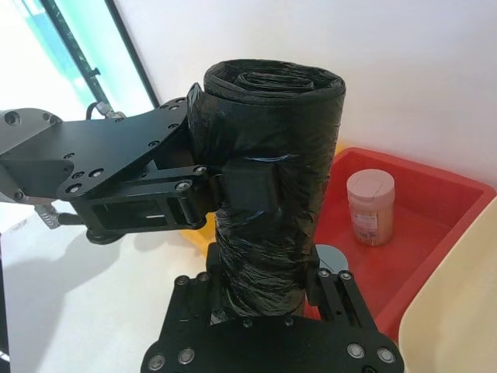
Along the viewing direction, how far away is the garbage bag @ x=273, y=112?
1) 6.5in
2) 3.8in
2) 3.8in
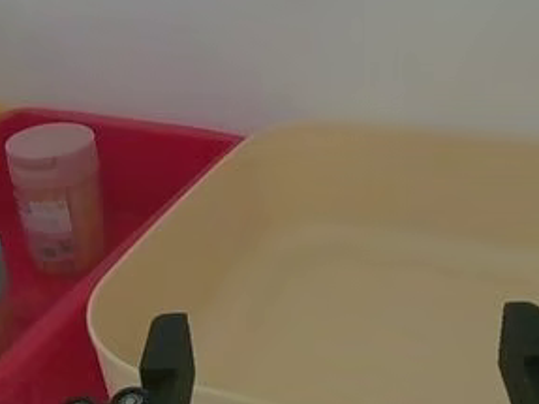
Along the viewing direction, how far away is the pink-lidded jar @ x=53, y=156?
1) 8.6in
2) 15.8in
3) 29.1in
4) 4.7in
2) 15.8in
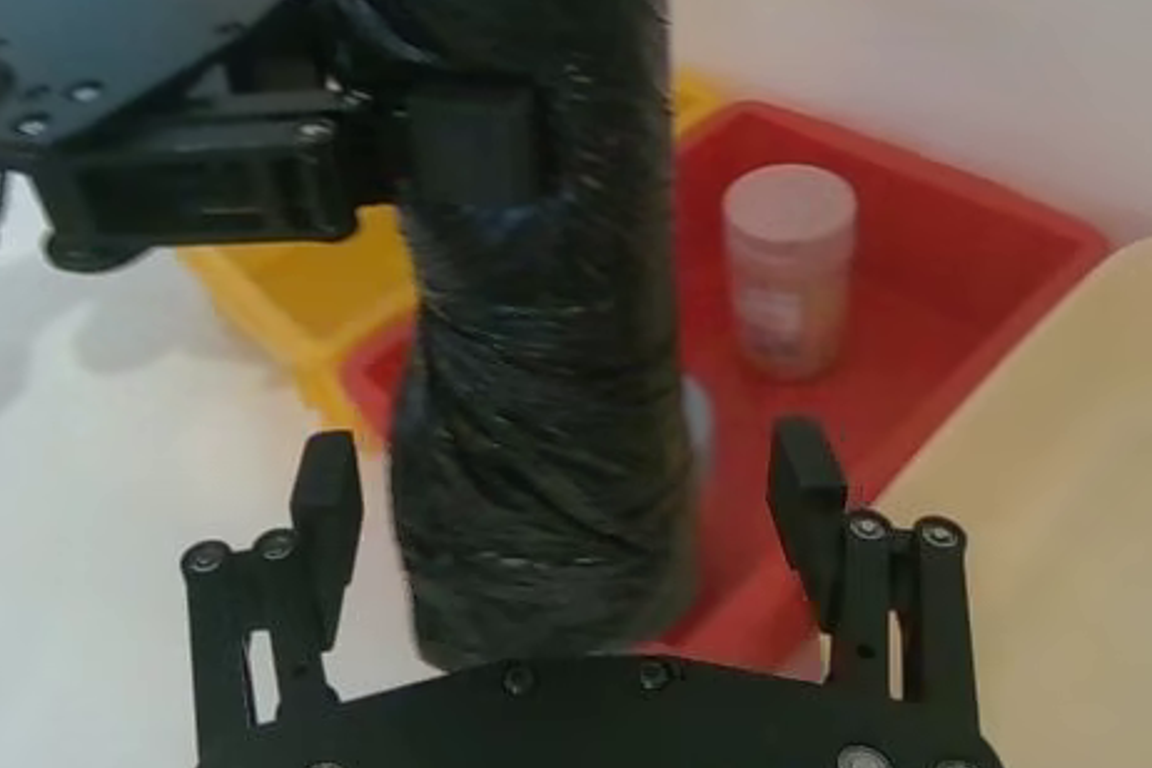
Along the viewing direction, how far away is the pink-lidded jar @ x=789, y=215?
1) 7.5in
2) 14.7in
2) 14.7in
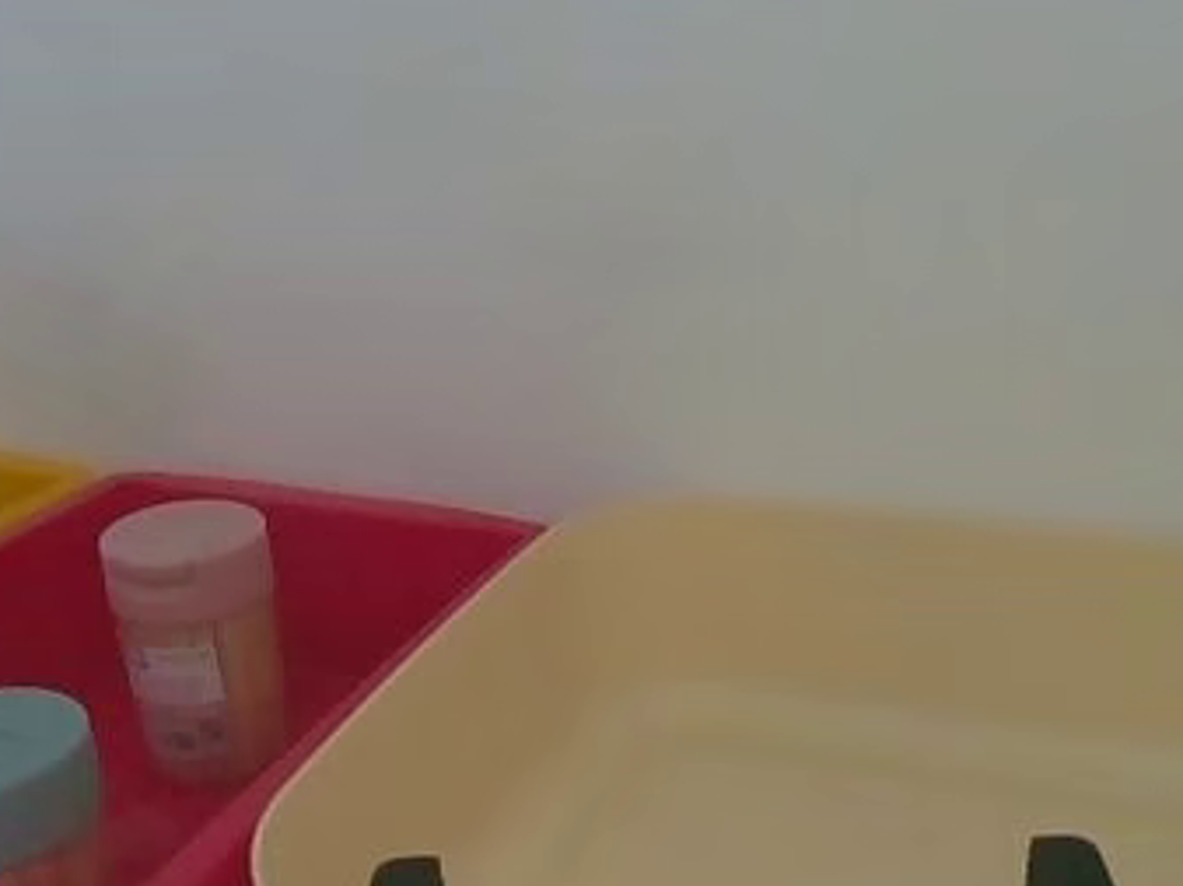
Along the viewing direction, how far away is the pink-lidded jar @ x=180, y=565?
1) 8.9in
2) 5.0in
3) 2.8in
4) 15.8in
4) 15.8in
